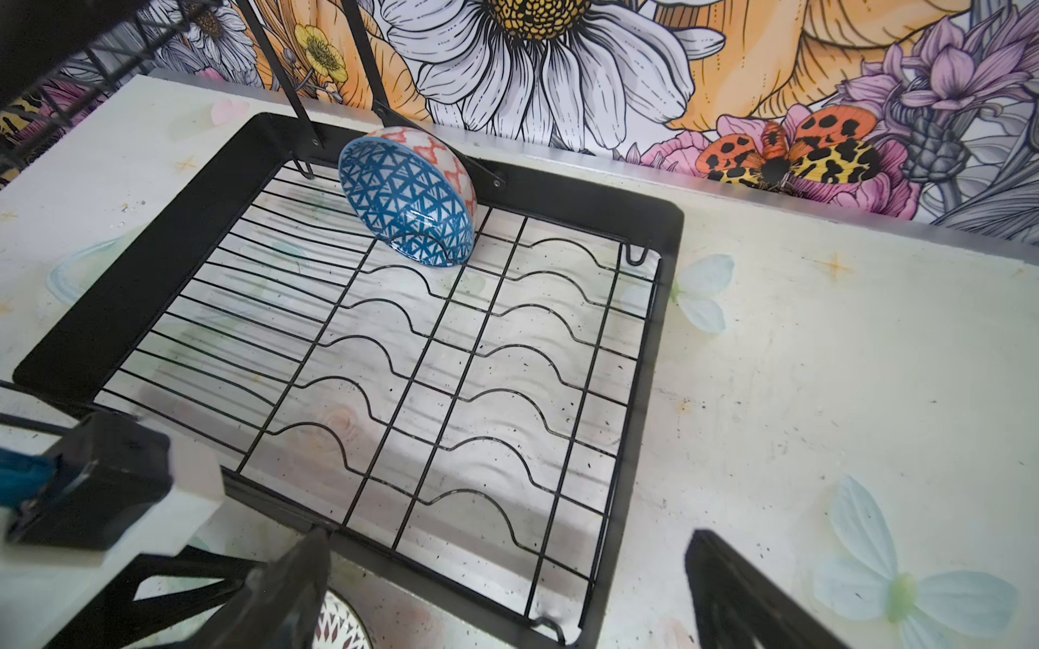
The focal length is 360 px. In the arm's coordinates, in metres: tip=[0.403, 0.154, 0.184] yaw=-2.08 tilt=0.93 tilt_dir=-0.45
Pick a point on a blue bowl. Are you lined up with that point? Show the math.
Blue bowl: pixel (407, 204)
Spot straight below the gripper: (524, 541)
Gap right in the image ≈ -0.101 m
Gap up in the image ≈ 0.261 m
Image right, in the arm's axes = (cos(yaw), sin(yaw)) = (cos(-2.08), sin(-2.08)) = (-0.487, -0.873)
Image up, in the arm's axes = (-sin(yaw), cos(yaw)) = (0.873, -0.487)
Move = gap right × image right + gap up × image up = -0.101 × (-0.487, -0.873) + 0.261 × (0.873, -0.487) = (0.277, -0.039) m
Target = tip + move = (0.403, 0.154) + (0.277, -0.039) = (0.680, 0.115) m
Length of the move = √(0.277² + (-0.039)²) = 0.280 m
Lined up (within 0.02 m)? 0.280 ≥ 0.02, so no
